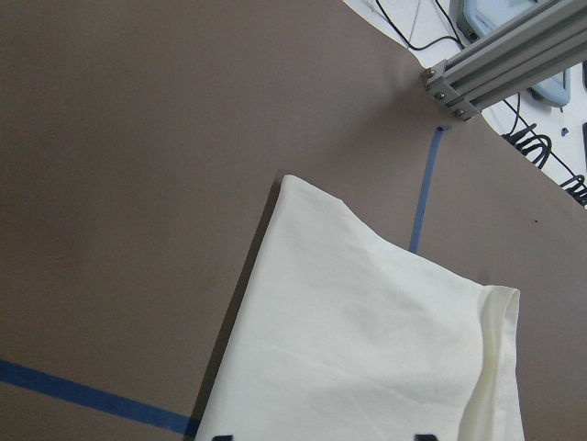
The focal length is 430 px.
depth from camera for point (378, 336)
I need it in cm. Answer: The depth is 36.0 cm.
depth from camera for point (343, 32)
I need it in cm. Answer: The depth is 42.1 cm.
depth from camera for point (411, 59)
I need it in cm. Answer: The depth is 46.8 cm.
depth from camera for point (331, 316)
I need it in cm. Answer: The depth is 33.9 cm.
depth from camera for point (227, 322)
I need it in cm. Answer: The depth is 29.5 cm.
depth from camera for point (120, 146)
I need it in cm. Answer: The depth is 28.4 cm.
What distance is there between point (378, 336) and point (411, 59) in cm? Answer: About 30.1 cm apart.
